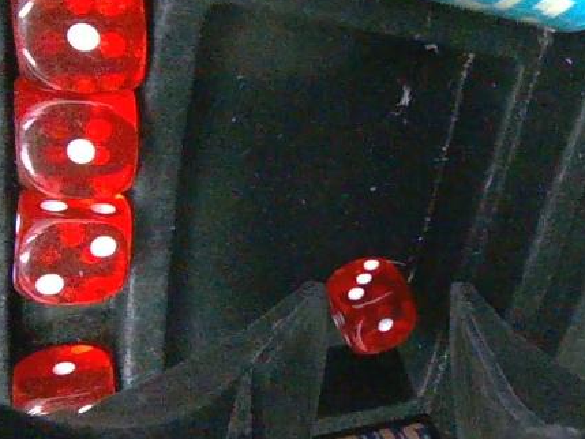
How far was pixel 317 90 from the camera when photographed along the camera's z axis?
0.423ft

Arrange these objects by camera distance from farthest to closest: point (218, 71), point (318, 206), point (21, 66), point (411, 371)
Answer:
point (411, 371)
point (318, 206)
point (218, 71)
point (21, 66)

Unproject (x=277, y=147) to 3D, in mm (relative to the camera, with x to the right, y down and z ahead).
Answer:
(-3, -16, 131)

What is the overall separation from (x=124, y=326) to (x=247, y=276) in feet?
0.095

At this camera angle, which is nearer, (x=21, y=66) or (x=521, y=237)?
(x=21, y=66)

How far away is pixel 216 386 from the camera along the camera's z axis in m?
0.083

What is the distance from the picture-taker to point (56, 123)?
10.0cm

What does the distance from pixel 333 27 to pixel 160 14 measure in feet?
0.129

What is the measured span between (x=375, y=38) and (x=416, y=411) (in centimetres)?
9.9

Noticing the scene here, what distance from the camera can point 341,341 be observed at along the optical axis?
0.164m

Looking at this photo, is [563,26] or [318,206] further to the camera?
[318,206]

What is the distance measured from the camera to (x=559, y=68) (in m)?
0.117

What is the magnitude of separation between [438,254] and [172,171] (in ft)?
0.237

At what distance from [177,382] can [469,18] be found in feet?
0.273

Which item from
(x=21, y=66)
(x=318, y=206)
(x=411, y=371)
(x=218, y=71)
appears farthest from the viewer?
(x=411, y=371)

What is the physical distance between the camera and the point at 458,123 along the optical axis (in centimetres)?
14.2

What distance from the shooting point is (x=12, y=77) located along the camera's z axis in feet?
0.331

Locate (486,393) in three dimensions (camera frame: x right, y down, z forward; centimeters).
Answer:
(2.6, 2.3, 7.6)

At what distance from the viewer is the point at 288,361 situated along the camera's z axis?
0.328 ft

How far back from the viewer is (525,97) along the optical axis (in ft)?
0.411

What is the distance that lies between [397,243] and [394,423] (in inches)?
1.97

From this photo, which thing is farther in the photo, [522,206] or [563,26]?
[522,206]

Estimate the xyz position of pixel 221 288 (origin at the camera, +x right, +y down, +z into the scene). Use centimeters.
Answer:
(-1.6, 1.6, 14.2)
